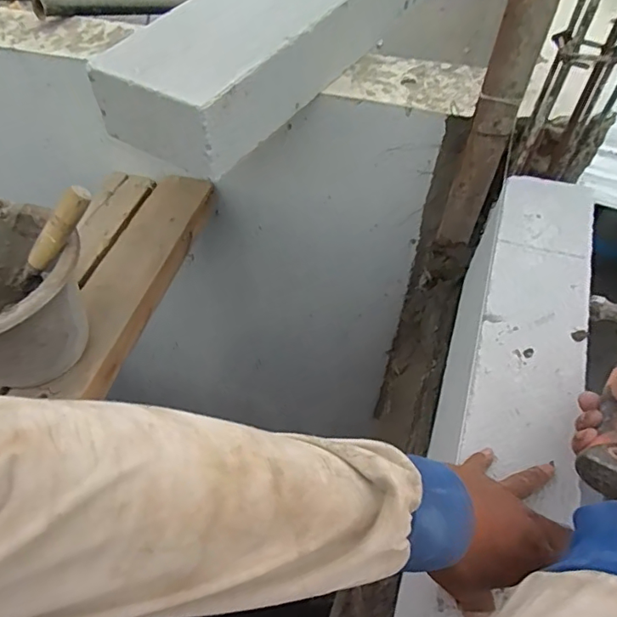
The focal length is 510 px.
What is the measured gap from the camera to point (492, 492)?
33.5 cm

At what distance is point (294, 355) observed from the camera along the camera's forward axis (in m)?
1.170

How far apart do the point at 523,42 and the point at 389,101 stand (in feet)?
0.613

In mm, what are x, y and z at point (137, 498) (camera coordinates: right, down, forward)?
(-70, 78, 191)

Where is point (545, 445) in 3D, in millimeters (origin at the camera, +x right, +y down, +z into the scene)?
(203, 123, 445)

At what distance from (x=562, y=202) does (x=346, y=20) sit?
38.6 centimetres

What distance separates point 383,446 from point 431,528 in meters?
0.050

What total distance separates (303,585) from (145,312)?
639 mm

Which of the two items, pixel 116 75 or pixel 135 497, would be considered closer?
pixel 135 497

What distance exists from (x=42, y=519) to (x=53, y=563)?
24 millimetres

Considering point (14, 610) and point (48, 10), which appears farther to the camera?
point (48, 10)

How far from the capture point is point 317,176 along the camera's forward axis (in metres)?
0.884

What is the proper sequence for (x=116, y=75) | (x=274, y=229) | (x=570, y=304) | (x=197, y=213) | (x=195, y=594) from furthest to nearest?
(x=274, y=229) > (x=197, y=213) > (x=116, y=75) > (x=570, y=304) > (x=195, y=594)

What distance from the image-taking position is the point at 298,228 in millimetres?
995

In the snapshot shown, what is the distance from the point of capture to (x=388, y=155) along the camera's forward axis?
802 mm

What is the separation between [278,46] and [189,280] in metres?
0.555

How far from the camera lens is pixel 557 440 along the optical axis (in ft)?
1.469

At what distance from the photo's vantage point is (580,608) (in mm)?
228

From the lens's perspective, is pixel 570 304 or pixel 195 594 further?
pixel 570 304

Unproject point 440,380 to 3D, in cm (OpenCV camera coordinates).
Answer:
(17.8, 10.4, 70.5)

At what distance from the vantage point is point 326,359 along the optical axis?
1.158m

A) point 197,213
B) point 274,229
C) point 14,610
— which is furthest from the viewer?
point 274,229

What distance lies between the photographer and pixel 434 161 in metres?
0.813
